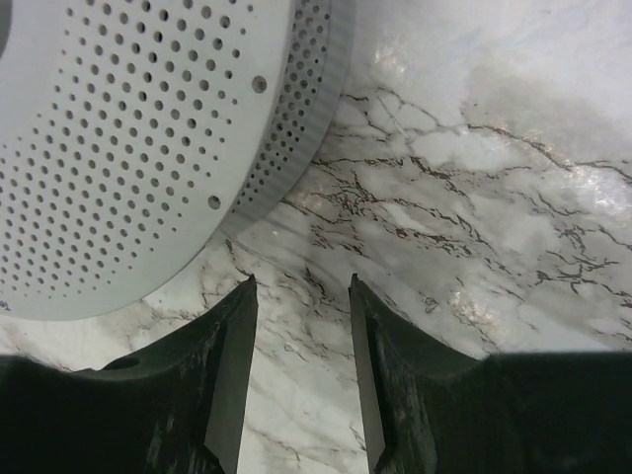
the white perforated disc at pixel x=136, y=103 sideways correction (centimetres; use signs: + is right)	-3.7
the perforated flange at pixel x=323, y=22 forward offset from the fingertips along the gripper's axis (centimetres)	6.6
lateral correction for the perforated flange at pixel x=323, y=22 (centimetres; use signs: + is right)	0.8
